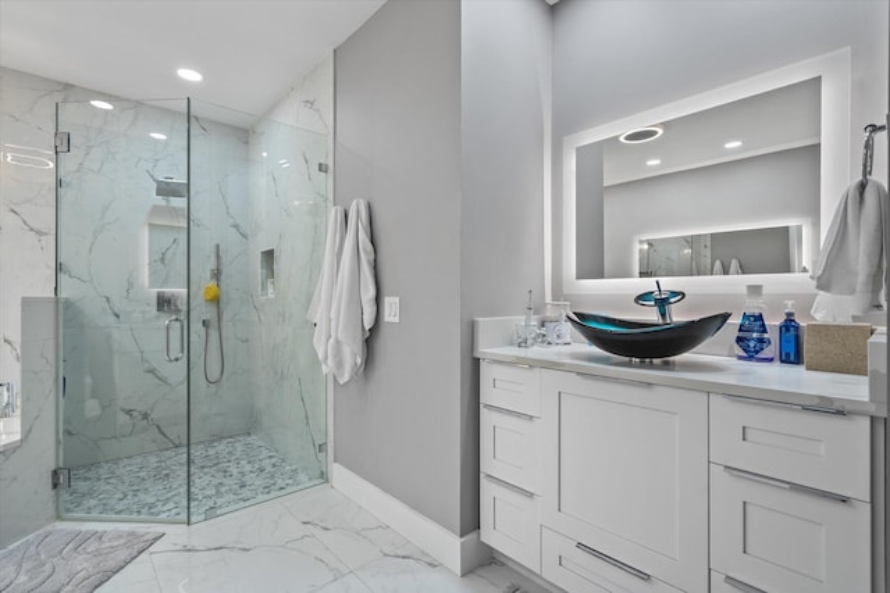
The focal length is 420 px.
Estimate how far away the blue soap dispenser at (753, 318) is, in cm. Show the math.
Edge pixels: (754, 284), (754, 361)
Physical size ≈ 27.0 cm
Apparent size = 361 − 284 = 77 px
Depth = focal length × physical size / apparent size = 420 × 27.0 / 77 = 147.3 cm
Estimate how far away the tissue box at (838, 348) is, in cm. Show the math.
Edge pixels: (803, 348), (867, 348)
Physical size ≈ 18.7 cm
Apparent size = 867 − 803 = 64 px
Depth = focal length × physical size / apparent size = 420 × 18.7 / 64 = 122.7 cm
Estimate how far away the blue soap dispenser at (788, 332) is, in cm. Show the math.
Edge pixels: (790, 300), (790, 364)
Physical size ≈ 21.2 cm
Apparent size = 364 − 300 = 64 px
Depth = focal length × physical size / apparent size = 420 × 21.2 / 64 = 139.1 cm
